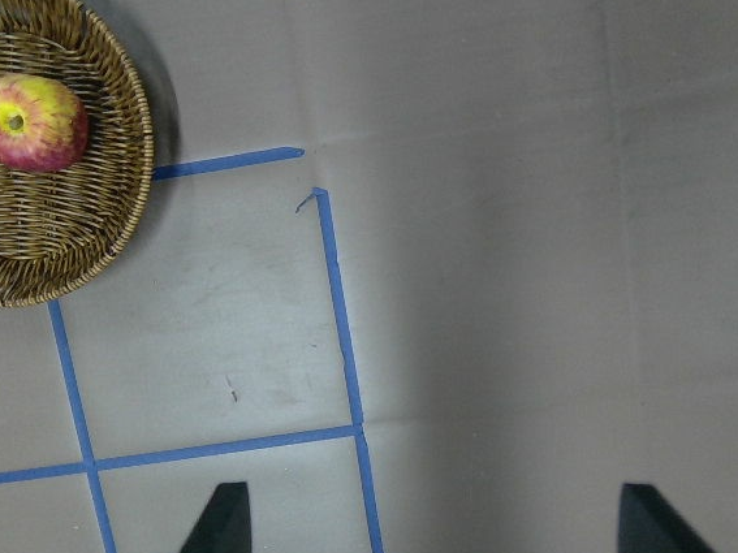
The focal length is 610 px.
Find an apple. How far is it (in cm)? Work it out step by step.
Location: (27, 119)
Endpoints: (29, 76), (29, 171)
Span in the image = 171 - 76 = 95 px
True span ~ 6.5 cm
Depth = focal length * true span / span in the image = 610 * 6.5 / 95 = 41.7 cm
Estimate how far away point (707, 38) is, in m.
0.457
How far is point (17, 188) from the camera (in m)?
0.483
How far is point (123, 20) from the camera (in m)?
0.464
